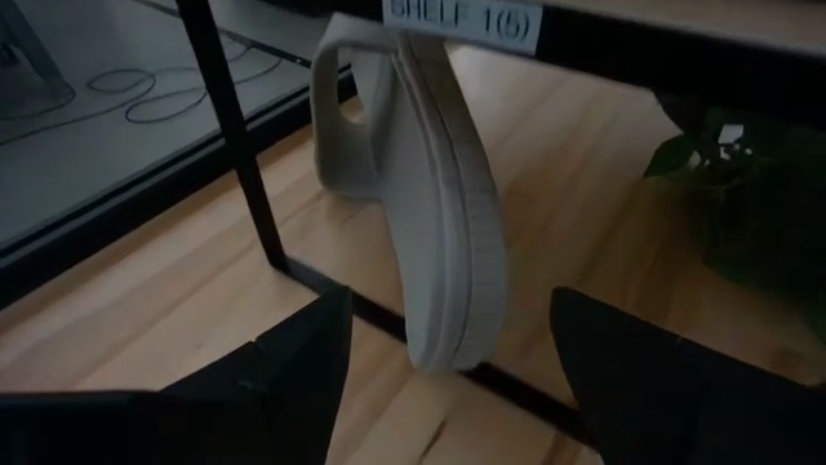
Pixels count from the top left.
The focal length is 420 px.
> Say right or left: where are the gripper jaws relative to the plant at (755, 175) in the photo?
left
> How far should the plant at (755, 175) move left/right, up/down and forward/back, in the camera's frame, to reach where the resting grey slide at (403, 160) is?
left by 184 mm, then up by 4 mm, then back by 14 mm
